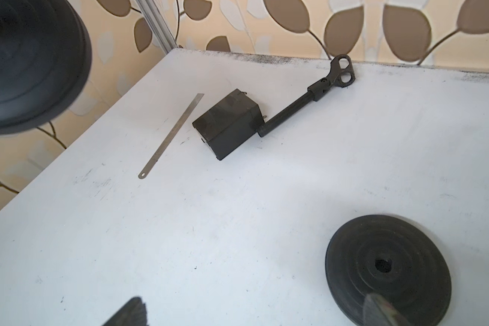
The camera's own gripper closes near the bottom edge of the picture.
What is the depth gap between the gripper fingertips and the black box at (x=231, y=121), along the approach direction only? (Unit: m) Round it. 0.33 m
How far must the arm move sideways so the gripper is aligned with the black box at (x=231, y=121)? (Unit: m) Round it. Left: 0.03 m
